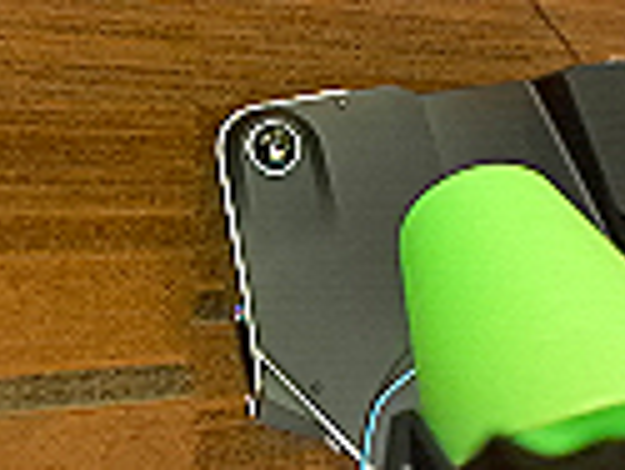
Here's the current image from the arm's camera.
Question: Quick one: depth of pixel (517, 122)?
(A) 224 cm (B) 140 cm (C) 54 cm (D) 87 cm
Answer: C

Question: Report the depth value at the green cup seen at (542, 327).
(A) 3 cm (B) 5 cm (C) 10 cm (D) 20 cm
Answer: C

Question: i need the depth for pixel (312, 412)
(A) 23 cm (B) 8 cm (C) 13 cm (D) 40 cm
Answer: D

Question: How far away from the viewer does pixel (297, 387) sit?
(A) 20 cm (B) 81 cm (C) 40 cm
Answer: C

